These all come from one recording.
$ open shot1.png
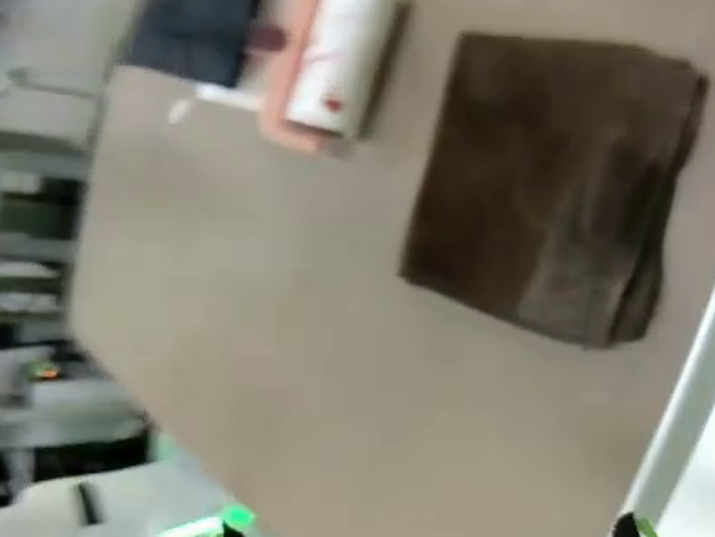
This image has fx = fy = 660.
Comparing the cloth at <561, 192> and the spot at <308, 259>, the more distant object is the spot at <308, 259>.
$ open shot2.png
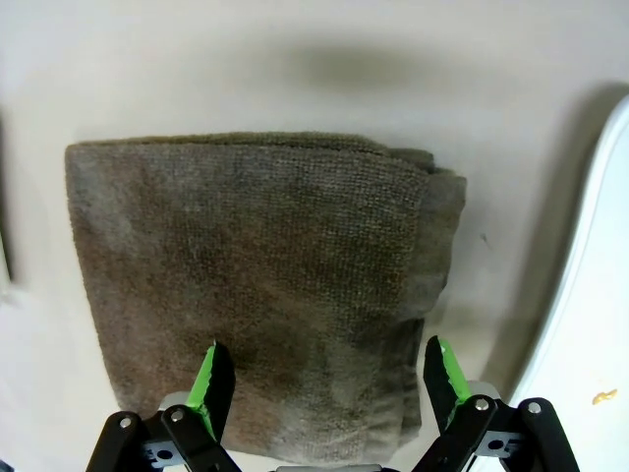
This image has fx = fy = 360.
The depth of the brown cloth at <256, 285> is 5.4 inches.
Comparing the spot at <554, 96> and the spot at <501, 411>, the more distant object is the spot at <554, 96>.
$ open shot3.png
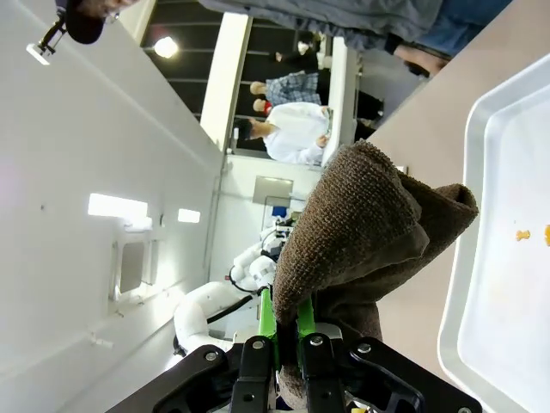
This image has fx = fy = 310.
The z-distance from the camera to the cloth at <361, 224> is 4.4 inches.
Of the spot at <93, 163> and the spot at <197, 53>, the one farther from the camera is the spot at <197, 53>.
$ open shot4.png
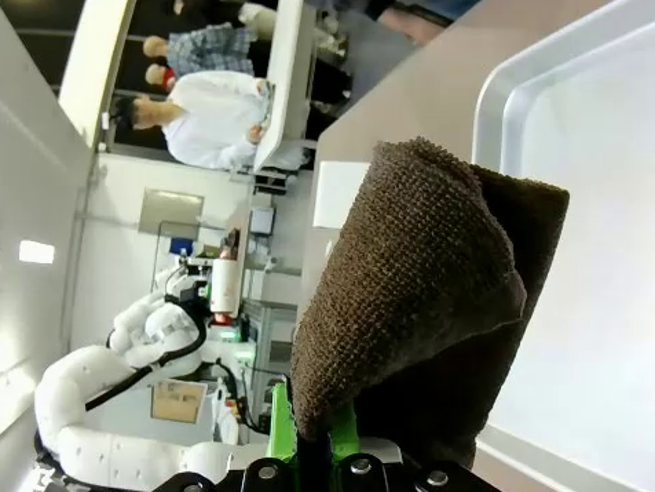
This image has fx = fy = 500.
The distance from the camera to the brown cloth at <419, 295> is 4.4 inches.
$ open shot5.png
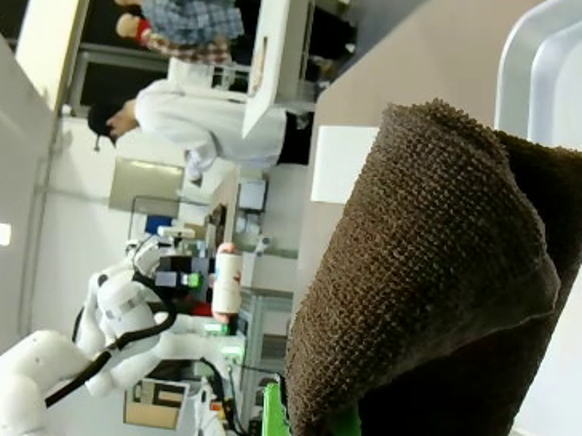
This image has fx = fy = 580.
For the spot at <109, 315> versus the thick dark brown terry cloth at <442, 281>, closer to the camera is the thick dark brown terry cloth at <442, 281>.
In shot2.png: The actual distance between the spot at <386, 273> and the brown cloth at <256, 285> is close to 2.0 inches.
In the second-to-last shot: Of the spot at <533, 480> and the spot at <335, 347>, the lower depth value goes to the spot at <335, 347>.
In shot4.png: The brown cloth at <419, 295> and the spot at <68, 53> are 245.3 inches apart.
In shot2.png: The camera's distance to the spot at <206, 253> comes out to 5.4 inches.
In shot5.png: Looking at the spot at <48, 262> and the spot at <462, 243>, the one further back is the spot at <48, 262>.
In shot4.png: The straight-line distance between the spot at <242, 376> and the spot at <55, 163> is 129.8 inches.
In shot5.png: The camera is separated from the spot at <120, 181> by 226.9 inches.
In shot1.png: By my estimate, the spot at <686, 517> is 11.3 inches from the camera.
